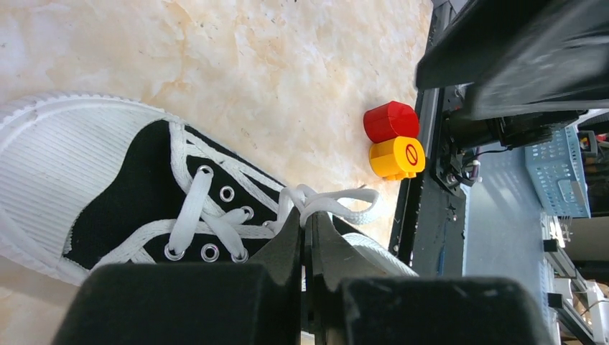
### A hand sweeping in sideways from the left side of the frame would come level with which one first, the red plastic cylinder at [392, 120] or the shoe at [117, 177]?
the shoe

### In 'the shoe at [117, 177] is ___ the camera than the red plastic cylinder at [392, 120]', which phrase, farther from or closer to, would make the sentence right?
closer to

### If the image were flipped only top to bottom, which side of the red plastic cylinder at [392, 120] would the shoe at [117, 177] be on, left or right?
left

